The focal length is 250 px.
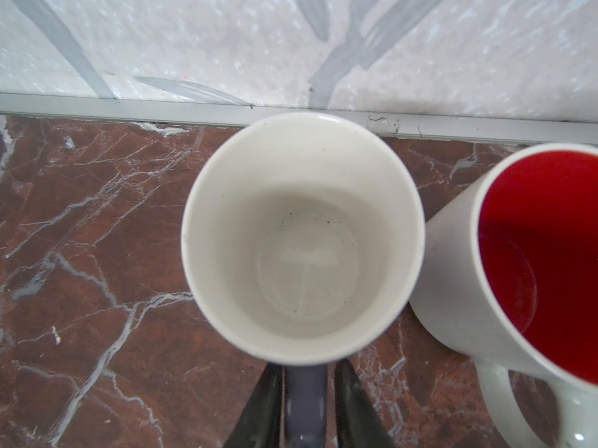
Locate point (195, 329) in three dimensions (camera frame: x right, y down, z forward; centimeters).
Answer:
(-6.7, 6.4, 16.5)

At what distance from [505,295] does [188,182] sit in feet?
0.755

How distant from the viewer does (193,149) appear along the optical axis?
20.5cm

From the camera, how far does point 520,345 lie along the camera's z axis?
3.13 inches

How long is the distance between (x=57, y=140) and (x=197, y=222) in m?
0.213

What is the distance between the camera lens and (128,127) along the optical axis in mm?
215

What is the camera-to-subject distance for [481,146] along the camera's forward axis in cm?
18.9

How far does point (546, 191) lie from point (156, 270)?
22.8 centimetres

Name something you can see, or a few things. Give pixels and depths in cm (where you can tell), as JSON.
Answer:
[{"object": "lilac ceramic mug", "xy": [302, 240]}, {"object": "white ceramic mug", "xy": [561, 271], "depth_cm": 13.6}]

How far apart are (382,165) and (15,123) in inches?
12.16

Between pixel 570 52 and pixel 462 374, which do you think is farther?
pixel 570 52

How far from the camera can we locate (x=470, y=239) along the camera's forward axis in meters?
0.089

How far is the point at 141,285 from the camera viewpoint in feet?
0.576

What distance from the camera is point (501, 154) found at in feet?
0.613

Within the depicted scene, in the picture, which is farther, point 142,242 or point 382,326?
point 142,242

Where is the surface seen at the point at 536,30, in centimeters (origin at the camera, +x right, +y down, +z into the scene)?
(15.2, -11.6, 15.9)

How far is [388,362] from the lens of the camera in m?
0.152
